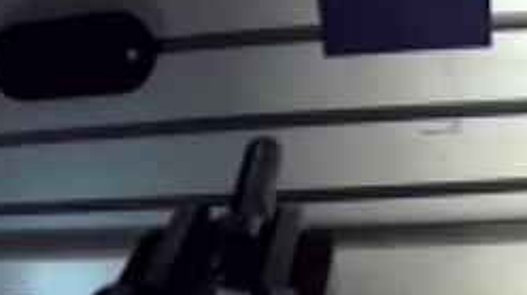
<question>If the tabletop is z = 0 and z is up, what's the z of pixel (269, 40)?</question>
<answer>0.0 centimetres.</answer>
